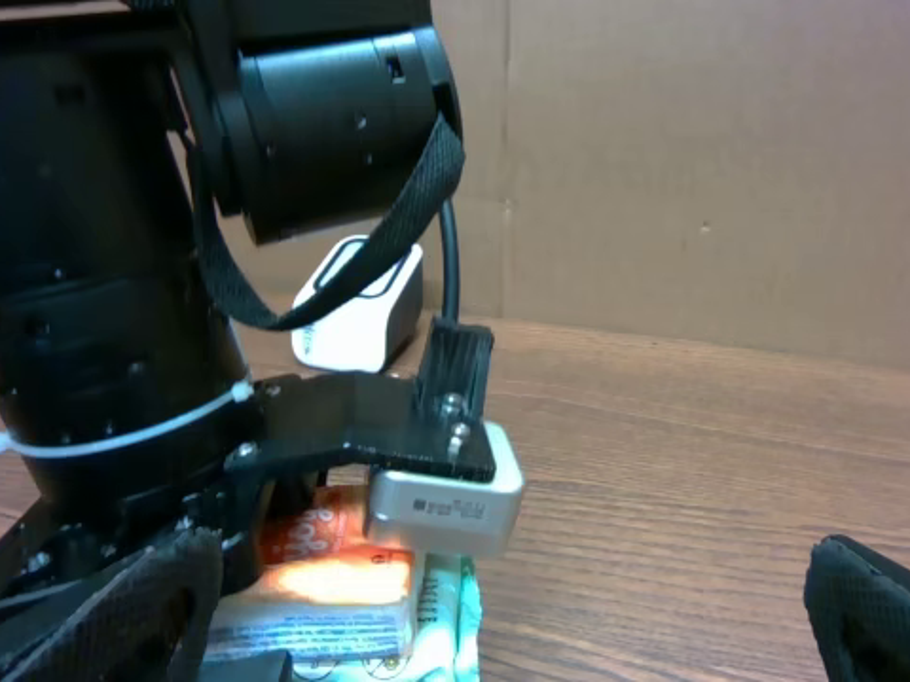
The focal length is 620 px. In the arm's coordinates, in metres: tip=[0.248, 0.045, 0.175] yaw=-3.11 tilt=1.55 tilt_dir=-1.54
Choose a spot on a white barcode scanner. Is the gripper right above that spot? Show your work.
White barcode scanner: pixel (355, 340)
Spot straight below the gripper: below the image
Offset right in the image: about -0.134 m
Offset up in the image: about 0.395 m
Image right, in the arm's axes = (cos(yaw), sin(yaw)) = (cos(-3.11), sin(-3.11)) = (-1.000, -0.032)
Image up, in the arm's axes = (-sin(yaw), cos(yaw)) = (0.032, -1.000)
Move = offset right * image right + offset up * image up = -0.134 * (-1.000, -0.032) + 0.395 * (0.032, -1.000) = (0.147, -0.391) m
Target = tip + move = (0.248, 0.045) + (0.147, -0.391) = (0.395, -0.346) m
Distance to move = sqrt(0.147^2 + (-0.391)^2) = 0.418 m
Lined up (within 0.02 m)? 0.418 >= 0.02, so no
